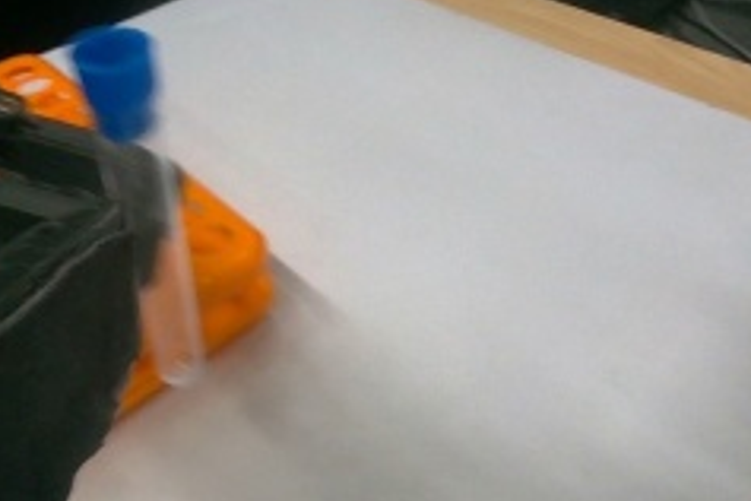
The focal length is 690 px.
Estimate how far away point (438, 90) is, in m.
0.44
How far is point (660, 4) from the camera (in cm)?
168.9
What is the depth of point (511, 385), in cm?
27.3
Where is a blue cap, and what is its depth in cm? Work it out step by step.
Location: (112, 49)
Opposite edges: (107, 26), (125, 142)
Size in the image = √((125 - 107)² + (142 - 26)²) = 117 px
Actual size ≈ 2.3 cm
Distance from the camera = focal length × actual size / size in the image = 690 × 2.3 / 117 = 13.6 cm
